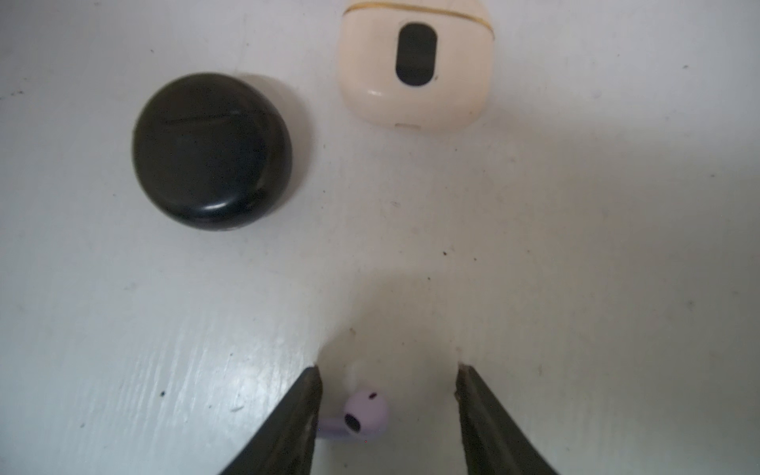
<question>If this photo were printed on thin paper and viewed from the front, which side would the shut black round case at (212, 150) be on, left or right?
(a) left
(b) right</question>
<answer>(a)</answer>
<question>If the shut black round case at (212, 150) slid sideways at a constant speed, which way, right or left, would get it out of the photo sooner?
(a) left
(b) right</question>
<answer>(a)</answer>
